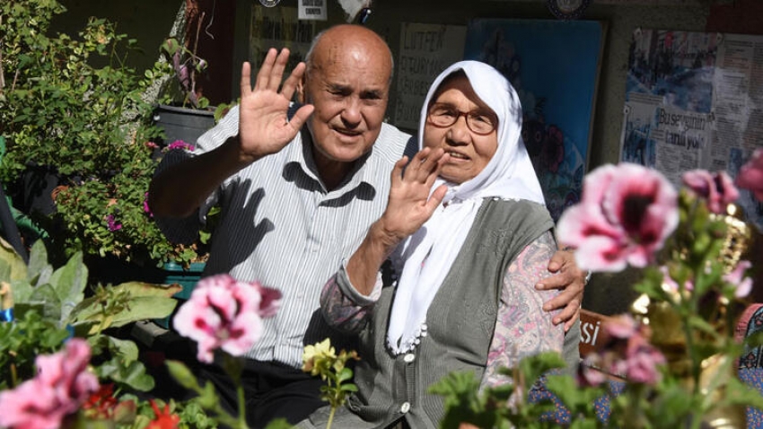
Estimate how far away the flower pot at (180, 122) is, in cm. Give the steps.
Edges: (153, 117), (214, 124)
Physical size ~ 36.7 cm
Size in the image = sqrt((214 - 153)**2 + (124 - 117)**2) = 61 px
Focal length ~ 960 px
Depth = focal length * physical size / size in the image = 960 * 36.7 / 61 = 577.6 cm
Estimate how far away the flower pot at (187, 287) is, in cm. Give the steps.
Edges: (202, 261), (162, 328)
Physical size ~ 39.6 cm
Size in the image = sqrt((202 - 162)**2 + (328 - 261)**2) = 78 px
Depth = focal length * physical size / size in the image = 960 * 39.6 / 78 = 487.4 cm
